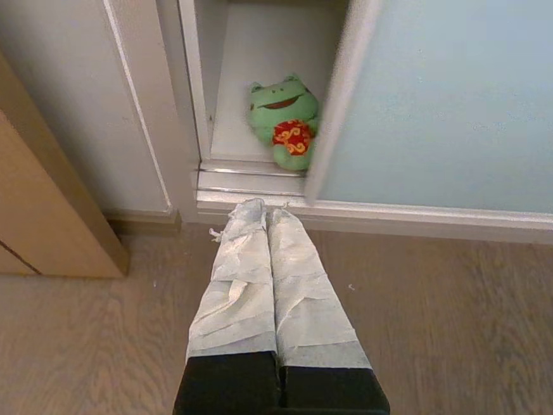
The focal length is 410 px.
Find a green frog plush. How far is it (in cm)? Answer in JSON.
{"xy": [284, 120], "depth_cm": 72.3}
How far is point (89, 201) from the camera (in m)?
0.544
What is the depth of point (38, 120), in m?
0.395
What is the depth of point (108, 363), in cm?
70.1
